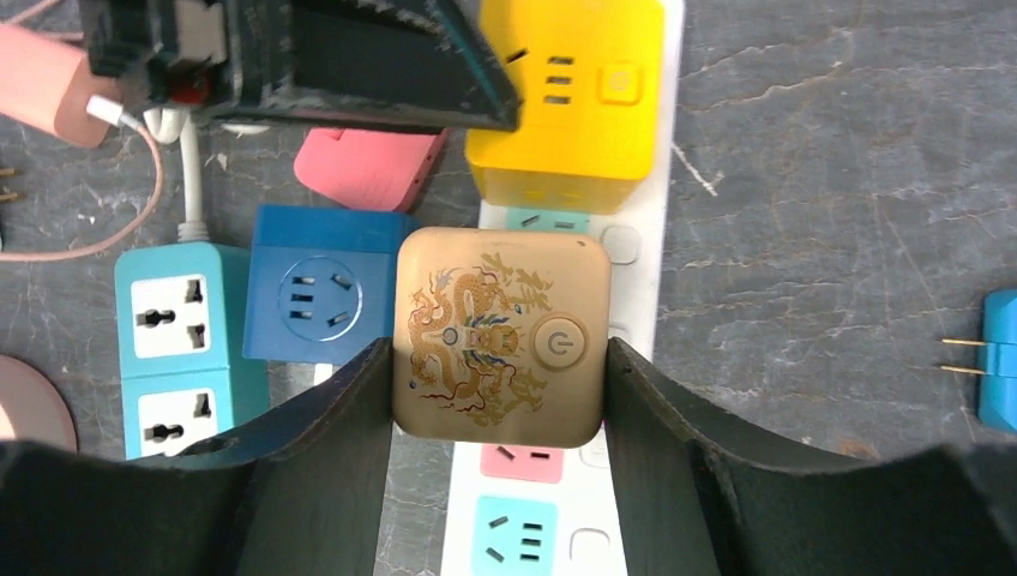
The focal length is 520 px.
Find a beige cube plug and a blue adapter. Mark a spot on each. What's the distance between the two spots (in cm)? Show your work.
Beige cube plug: at (503, 293), depth ≈ 13.2 cm
Blue adapter: at (323, 249), depth ≈ 19.1 cm
Gap in the image plane ≈ 6.9 cm
Depth gap = 19.1 - 13.2 = 5.9 cm
Total distance = sqrt(gap in the image plane^2 + depth gap^2) = sqrt(6.9^2 + 5.9^2) = 9.1 cm
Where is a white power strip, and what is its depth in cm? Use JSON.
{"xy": [588, 552], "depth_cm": 21.0}
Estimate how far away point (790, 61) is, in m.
0.248
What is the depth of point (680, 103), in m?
0.249
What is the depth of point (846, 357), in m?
0.240
